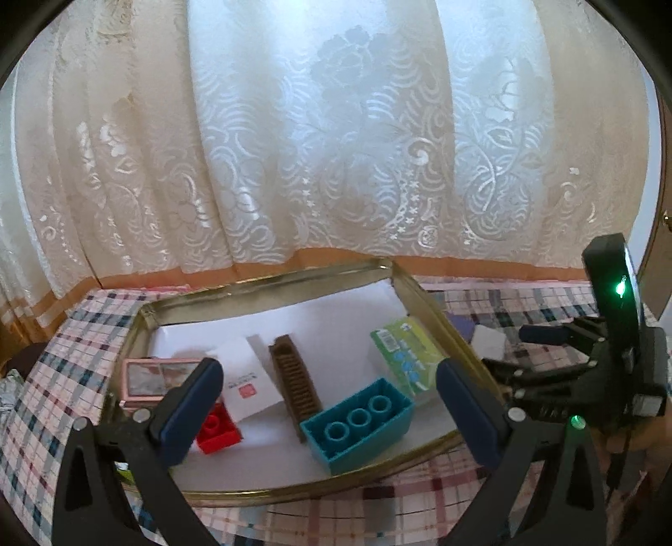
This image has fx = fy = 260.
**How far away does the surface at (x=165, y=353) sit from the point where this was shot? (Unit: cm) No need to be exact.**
approximately 22 cm

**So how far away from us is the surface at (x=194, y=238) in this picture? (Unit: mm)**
approximately 290 mm

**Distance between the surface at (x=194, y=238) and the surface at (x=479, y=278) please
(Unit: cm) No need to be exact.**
approximately 38 cm

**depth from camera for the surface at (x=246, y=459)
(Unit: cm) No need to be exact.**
approximately 15 cm

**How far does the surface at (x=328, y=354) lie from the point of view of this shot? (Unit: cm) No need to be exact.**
approximately 23 cm

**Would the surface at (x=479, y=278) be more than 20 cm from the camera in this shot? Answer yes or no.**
yes

